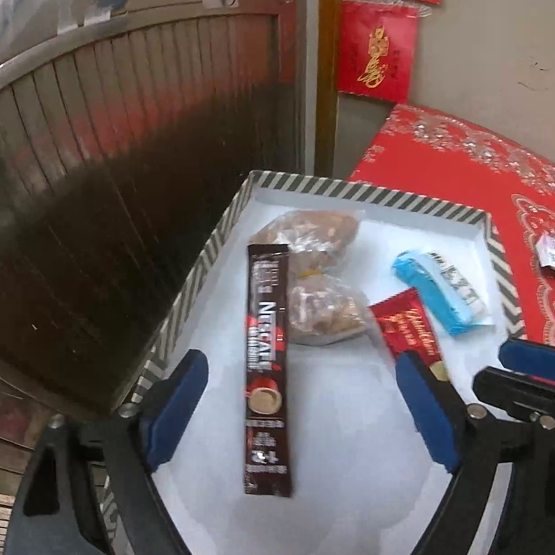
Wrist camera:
Which would a lidar pulse from the camera bounce back from sooner: the red paper hanging or the blue-and-white snack? Answer: The blue-and-white snack
If the robot turns its camera a little to the left, does the blue-and-white snack move toward the middle of the view? Answer: No
Suppose you skip the red Golden Crown packet at x=409, y=330 except when it is nearer the camera than the red paper hanging. Do you skip the red Golden Crown packet at x=409, y=330? Answer: No
